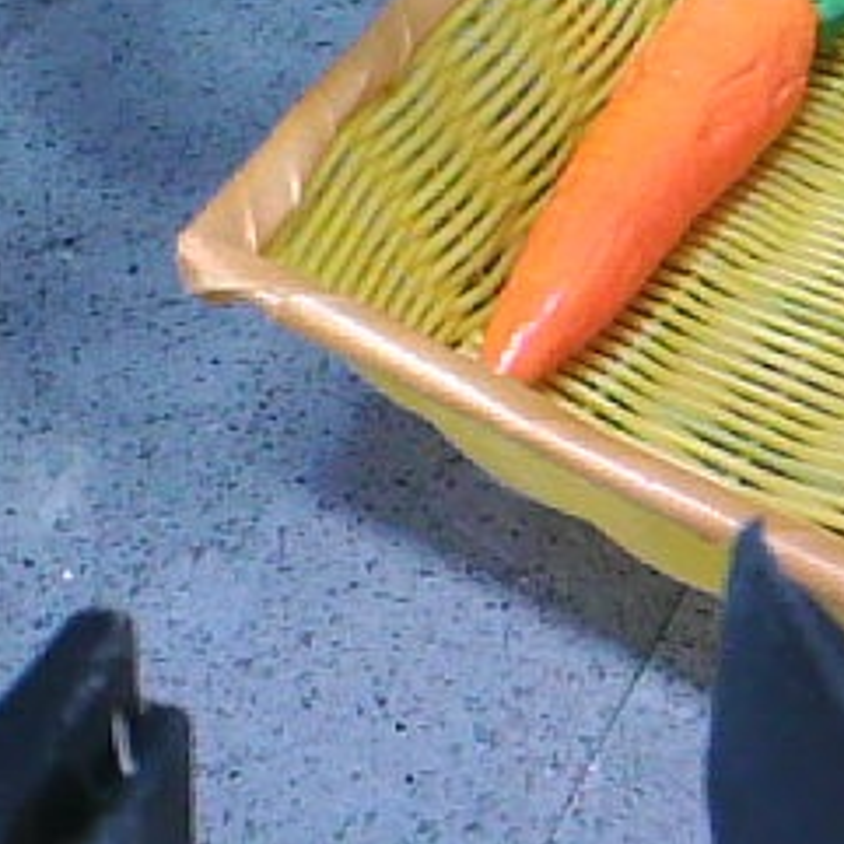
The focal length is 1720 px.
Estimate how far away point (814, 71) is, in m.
0.446
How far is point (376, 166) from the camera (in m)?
0.347
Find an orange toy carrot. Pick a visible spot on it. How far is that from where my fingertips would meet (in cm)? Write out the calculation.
Where the fingertips would meet: pixel (450, 726), depth ≈ 11.7 cm
Orange toy carrot: pixel (709, 92), depth ≈ 39.1 cm
Ahead = object depth - fingertip depth = 39.1 - 11.7 = 27.4 cm
Right of the fingertips ≈ 6.6 cm
Down from the fingertips ≈ -6.8 cm
Total distance = √(ahead² + right² + down²) = √(27.4² + 6.6² + (-6.8)²) = 29.0 cm
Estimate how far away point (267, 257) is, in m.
0.314
